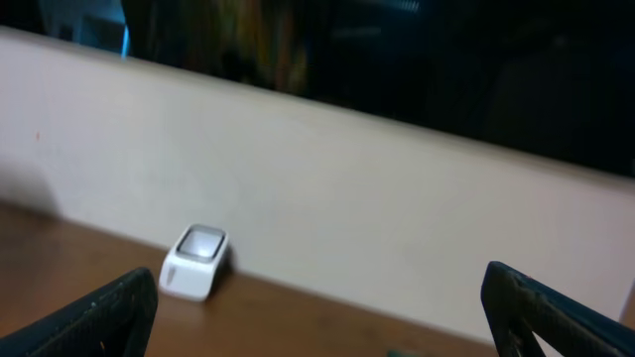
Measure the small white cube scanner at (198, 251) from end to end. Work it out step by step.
Actual size ≈ 13.8 cm
Edge pixels: (178, 296), (209, 227)
Size in pixels = √((209 - 178)² + (296 - 227)²) = 76 px
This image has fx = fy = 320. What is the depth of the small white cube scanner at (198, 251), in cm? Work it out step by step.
Distance = focal length × actual size / size in pixels = 320 × 13.8 / 76 = 58.1 cm
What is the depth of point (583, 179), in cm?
57.4
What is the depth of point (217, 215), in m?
0.675
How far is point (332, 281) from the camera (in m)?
0.663
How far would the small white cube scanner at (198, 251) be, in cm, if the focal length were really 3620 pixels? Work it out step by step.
Distance = focal length × actual size / size in pixels = 3620 × 13.8 / 76 = 657.3 cm
